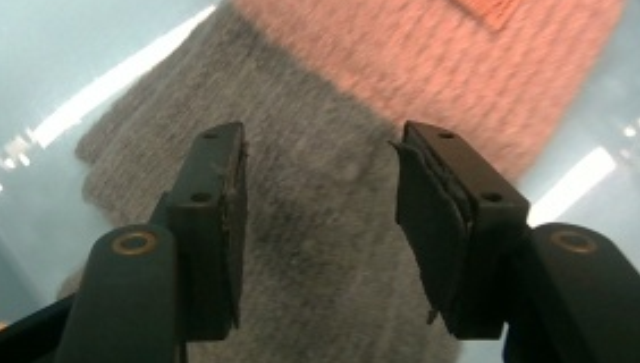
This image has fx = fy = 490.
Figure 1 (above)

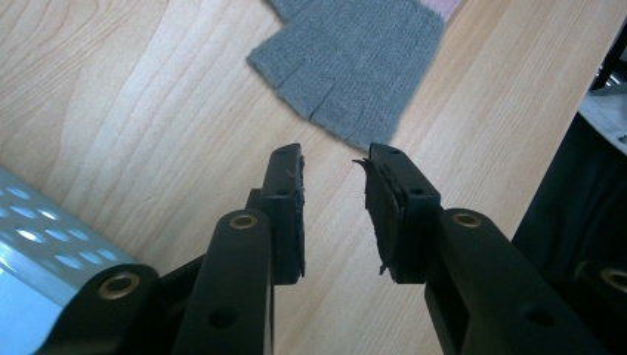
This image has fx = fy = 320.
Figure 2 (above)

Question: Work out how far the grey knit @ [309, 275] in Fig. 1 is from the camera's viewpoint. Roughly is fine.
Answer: Approximately 0.14 m.

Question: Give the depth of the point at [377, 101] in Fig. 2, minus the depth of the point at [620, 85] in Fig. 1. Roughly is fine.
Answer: 0.04 m.

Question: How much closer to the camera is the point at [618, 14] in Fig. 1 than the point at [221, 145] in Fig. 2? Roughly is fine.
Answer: 0.03 m.

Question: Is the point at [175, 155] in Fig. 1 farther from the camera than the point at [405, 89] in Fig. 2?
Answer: No.

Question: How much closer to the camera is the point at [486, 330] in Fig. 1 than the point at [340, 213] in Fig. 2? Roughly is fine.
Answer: 0.10 m.

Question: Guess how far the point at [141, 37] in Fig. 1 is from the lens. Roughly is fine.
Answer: Approximately 0.14 m.

